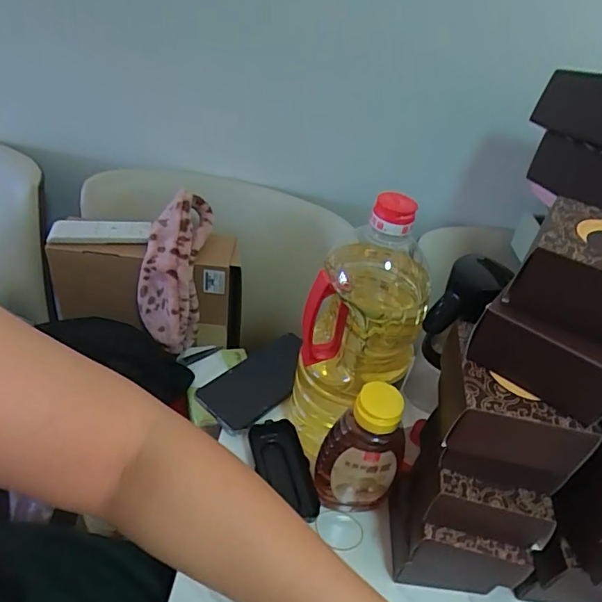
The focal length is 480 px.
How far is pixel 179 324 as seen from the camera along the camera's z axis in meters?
0.65

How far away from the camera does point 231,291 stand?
69.2 centimetres

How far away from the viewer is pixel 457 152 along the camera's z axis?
2.140 feet

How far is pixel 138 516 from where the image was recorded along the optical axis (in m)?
0.29

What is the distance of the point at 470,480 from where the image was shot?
36.8 cm

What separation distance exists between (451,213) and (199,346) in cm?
46.5

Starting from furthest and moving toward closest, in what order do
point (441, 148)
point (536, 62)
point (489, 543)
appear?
point (441, 148)
point (536, 62)
point (489, 543)

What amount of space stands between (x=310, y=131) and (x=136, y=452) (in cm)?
41.2

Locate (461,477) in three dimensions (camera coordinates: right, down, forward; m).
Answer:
(0.123, 0.135, 0.368)

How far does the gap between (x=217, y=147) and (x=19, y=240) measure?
0.37 metres

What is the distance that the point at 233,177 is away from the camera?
778 millimetres

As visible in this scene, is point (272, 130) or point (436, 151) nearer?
point (272, 130)

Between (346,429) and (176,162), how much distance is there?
0.52 meters

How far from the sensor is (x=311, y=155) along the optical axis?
0.65 meters

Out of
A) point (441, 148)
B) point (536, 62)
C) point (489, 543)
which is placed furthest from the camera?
point (441, 148)

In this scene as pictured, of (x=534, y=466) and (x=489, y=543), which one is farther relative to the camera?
(x=489, y=543)

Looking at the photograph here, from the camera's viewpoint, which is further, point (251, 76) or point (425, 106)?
point (425, 106)

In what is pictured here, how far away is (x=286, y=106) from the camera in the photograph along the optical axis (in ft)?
1.59

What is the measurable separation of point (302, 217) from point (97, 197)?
34.3cm

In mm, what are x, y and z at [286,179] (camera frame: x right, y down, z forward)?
(-22, -190, 752)

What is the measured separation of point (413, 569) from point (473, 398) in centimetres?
20.8

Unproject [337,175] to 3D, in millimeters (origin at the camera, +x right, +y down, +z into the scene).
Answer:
(54, -186, 712)

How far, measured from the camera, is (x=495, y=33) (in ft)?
1.35
